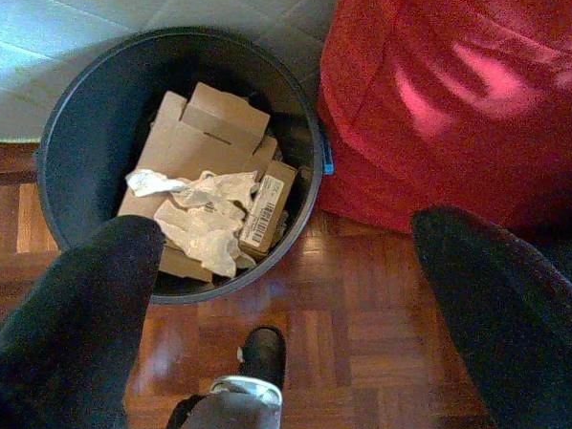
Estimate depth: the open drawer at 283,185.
I can't find the open drawer in this picture.
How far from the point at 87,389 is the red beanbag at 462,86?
28.4 centimeters
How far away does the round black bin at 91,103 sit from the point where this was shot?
45.5 centimeters
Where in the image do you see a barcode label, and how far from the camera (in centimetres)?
265,209, 54.1 centimeters
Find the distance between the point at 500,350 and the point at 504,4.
20.1 centimeters
